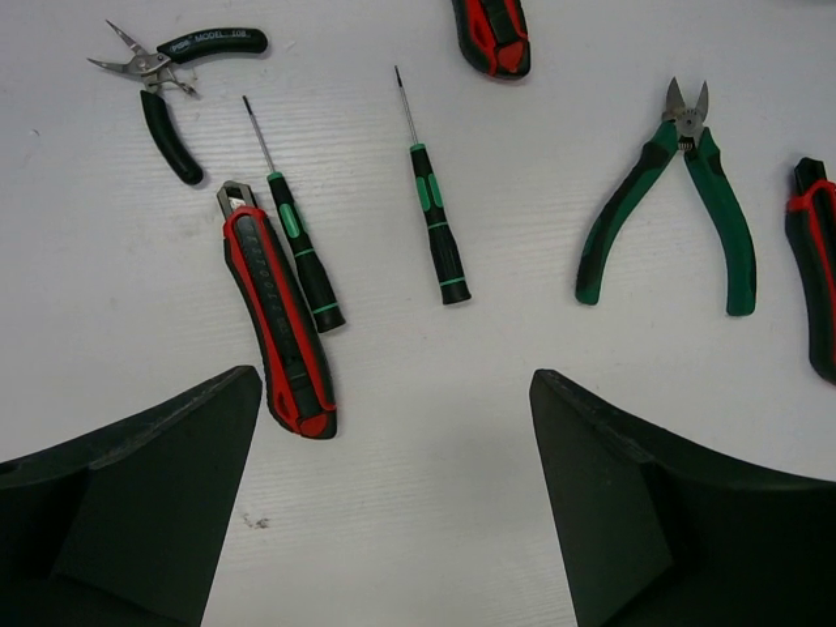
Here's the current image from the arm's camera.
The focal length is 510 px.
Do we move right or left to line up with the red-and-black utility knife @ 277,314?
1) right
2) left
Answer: 2
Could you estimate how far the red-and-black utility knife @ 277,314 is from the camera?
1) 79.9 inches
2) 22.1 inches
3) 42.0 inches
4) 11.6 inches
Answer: 4
